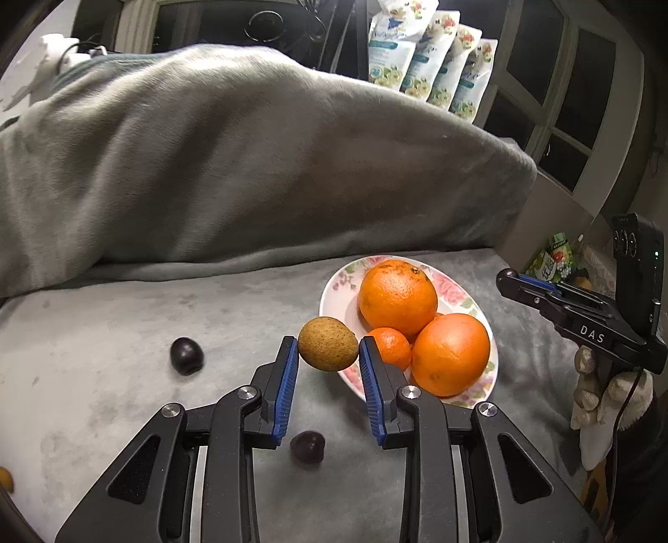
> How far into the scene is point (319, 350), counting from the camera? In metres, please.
0.113 m
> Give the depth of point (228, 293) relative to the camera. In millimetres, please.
230 mm
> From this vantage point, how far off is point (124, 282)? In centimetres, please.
20.2 cm
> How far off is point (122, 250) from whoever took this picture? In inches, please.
7.7 in
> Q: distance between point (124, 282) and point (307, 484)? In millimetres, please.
248 mm
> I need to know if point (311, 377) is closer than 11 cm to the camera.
no
